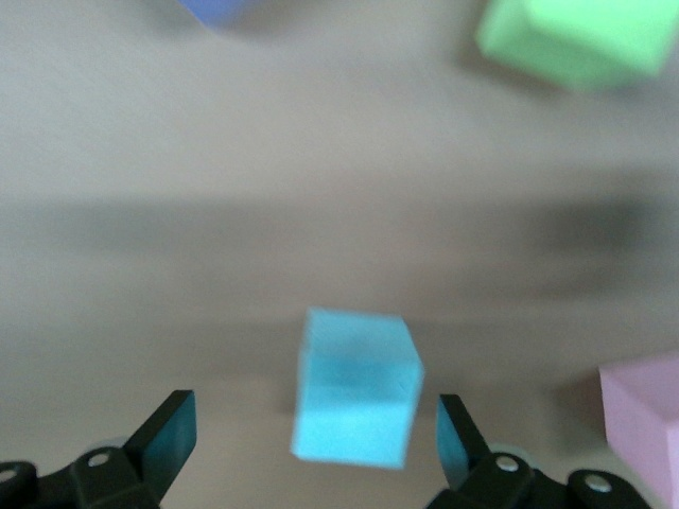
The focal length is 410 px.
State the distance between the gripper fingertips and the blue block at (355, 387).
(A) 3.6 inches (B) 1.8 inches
B
